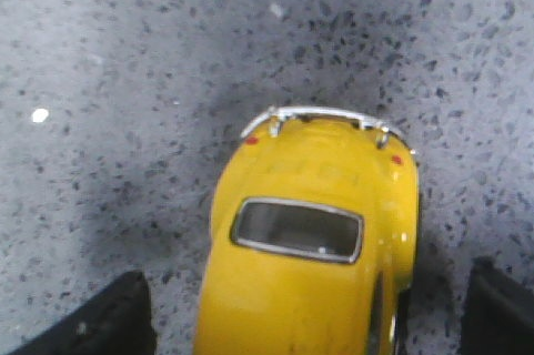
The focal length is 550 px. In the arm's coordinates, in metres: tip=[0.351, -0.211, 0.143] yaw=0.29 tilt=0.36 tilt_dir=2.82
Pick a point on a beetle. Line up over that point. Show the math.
Beetle: pixel (302, 313)
Where the gripper would land: (300, 335)
Offset right in the image ≈ 0.006 m
Offset up in the image ≈ 0.014 m
Image right, in the arm's axes = (cos(yaw), sin(yaw)) = (cos(0.29), sin(0.29)) = (0.958, 0.286)
Image up, in the arm's axes = (-sin(yaw), cos(yaw)) = (-0.286, 0.958)
Move = offset right × image right + offset up × image up = 0.006 × (0.958, 0.286) + 0.014 × (-0.286, 0.958) = (0.002, 0.015) m
New position = tip + move = (0.351, -0.211) + (0.002, 0.015) = (0.353, -0.196) m
Length of the move = √(0.002² + 0.015²) = 0.015 m
Lined up before moving (within 0.02 m)? 0.015 < 0.02, so yes
